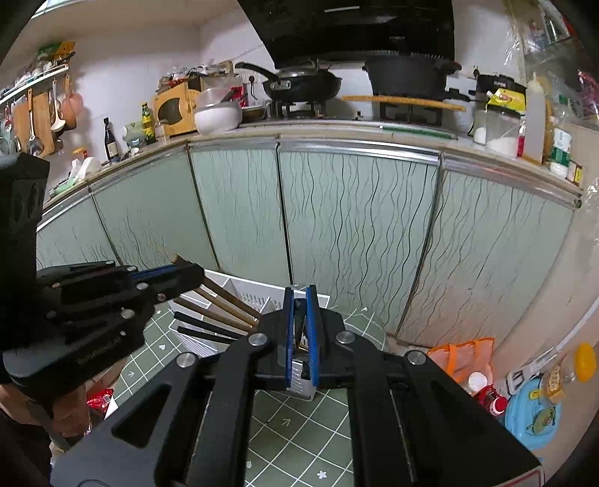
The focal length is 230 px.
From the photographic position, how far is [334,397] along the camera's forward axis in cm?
31.1

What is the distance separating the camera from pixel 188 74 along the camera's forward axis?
2.796ft

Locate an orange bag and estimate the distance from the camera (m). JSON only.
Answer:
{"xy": [464, 360], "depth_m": 0.477}

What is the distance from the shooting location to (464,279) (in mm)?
515

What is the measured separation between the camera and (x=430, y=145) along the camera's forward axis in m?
0.43

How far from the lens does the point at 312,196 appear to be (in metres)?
0.67

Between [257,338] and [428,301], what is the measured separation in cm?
69.4

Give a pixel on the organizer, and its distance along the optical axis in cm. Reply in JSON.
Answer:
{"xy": [258, 296], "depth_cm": 30.5}

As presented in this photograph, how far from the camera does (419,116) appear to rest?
25.55 inches

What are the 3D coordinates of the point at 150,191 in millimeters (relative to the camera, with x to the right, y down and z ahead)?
(-564, -184, 740)

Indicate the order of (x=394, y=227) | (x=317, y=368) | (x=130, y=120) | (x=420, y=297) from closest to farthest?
(x=317, y=368) → (x=394, y=227) → (x=420, y=297) → (x=130, y=120)

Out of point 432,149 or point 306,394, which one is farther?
point 432,149

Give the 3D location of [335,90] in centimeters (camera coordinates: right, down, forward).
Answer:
(14.8, -58.2, 75.6)

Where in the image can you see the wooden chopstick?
(228,298)

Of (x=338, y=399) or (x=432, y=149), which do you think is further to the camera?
(x=432, y=149)

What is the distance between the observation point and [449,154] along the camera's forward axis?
0.41 metres

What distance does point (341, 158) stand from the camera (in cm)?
56.1

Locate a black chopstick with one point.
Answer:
(299, 326)

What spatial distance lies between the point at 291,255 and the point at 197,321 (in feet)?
2.16

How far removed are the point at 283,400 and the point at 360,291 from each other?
51.4 centimetres

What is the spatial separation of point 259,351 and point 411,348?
906mm

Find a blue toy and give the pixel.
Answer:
(531, 416)
